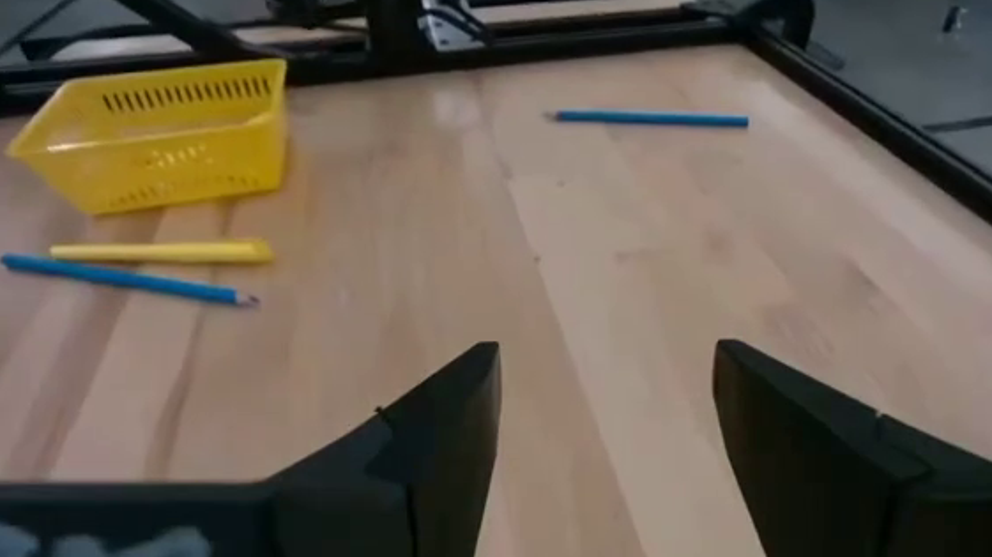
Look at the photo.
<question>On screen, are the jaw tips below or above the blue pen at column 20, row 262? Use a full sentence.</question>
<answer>The jaw tips appear below the blue pen at column 20, row 262 in the frame.</answer>
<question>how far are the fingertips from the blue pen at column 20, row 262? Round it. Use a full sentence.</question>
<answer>The separation between the fingertips and the blue pen at column 20, row 262 measures 40 cm.</answer>
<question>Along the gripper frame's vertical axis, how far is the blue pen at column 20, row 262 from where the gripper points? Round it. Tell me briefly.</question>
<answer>Move the gripper 6 cm down.</answer>
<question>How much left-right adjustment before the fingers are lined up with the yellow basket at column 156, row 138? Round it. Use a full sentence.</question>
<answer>The side-to-side move that centers the gripper on the yellow basket at column 156, row 138 is 26 cm left.</answer>
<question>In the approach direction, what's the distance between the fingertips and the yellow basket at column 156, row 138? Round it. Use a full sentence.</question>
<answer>In the pointing direction, the distance still to close between the jaws and the yellow basket at column 156, row 138 is 26 cm.</answer>
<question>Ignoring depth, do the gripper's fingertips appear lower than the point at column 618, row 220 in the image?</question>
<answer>Yes.</answer>
